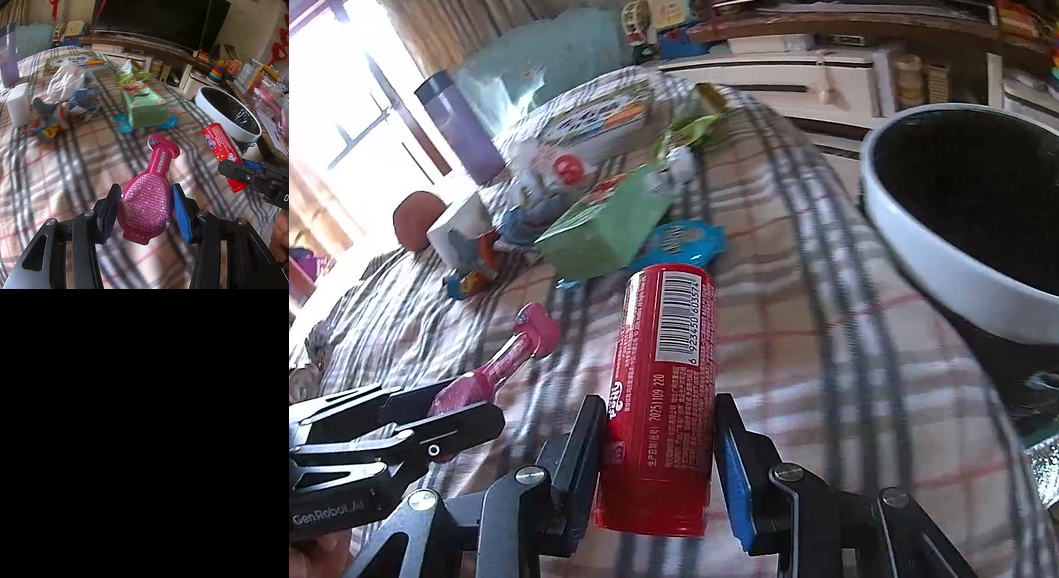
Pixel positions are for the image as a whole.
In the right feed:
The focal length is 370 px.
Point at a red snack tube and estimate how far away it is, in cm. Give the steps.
Location: (662, 396)
Edges: (609, 393), (714, 405)
Span in the image = √((714 − 609)² + (405 − 393)²) = 106 px
Actual span ≈ 3.0 cm
Distance from the camera = focal length × actual span ÷ span in the image = 370 × 3.0 ÷ 106 = 10.5 cm
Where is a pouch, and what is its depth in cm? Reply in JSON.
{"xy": [503, 371], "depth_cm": 15.5}
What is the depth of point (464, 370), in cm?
22.2
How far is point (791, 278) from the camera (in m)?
0.17
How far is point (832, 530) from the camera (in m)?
0.06
